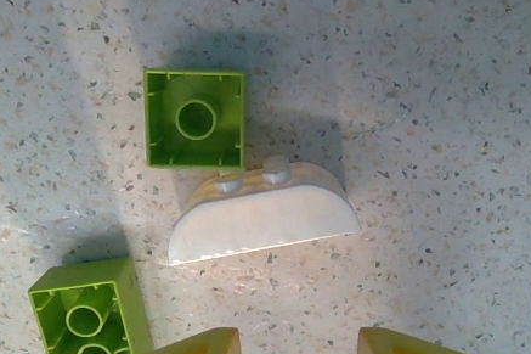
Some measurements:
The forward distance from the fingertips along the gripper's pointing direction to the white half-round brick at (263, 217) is 6.2 centimeters.
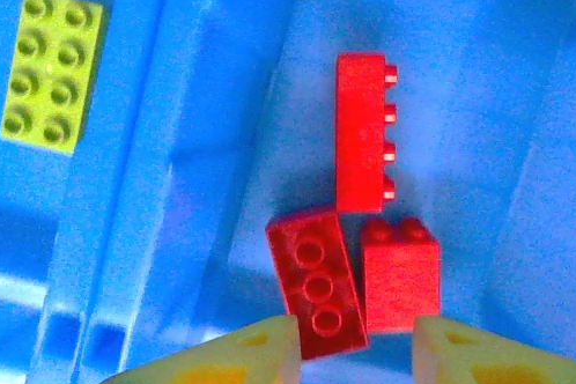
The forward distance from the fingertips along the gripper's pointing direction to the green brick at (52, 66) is 11.5 centimeters.
